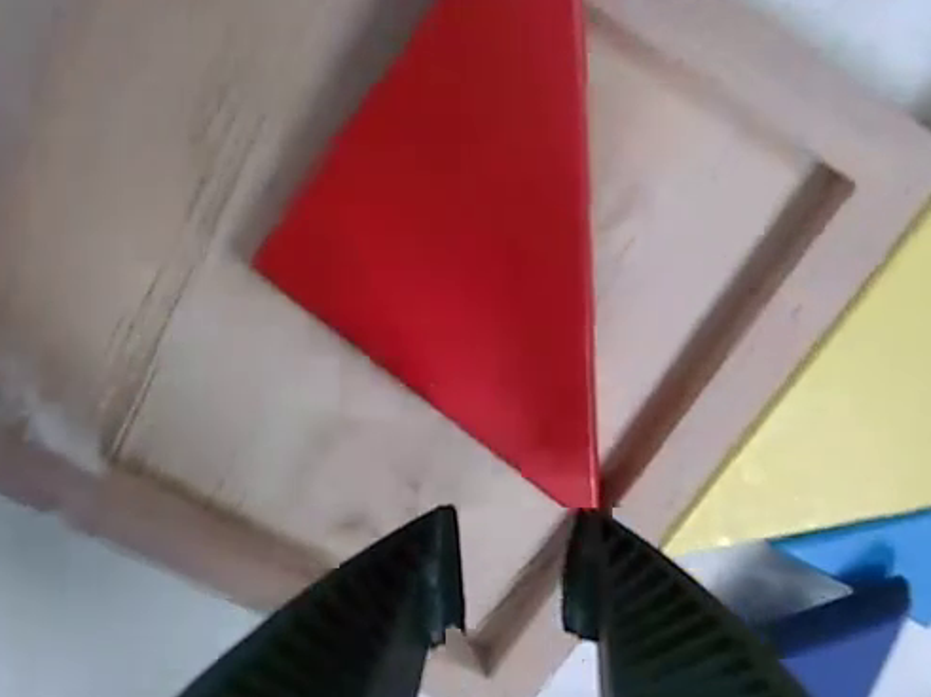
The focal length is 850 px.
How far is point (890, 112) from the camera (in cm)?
12.1
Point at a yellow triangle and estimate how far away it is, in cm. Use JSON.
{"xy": [918, 360], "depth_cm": 13.0}
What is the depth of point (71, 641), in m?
0.171
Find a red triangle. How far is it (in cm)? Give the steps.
Pixel: (463, 228)
Endpoints: (263, 244), (589, 233)
Span in the image = √((589 − 263)² + (244 − 233)²) = 326 px
Physical span ≈ 5.0 cm
Distance = focal length × physical span / span in the image = 850 × 5.0 / 326 = 13.0 cm
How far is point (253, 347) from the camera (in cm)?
14.1
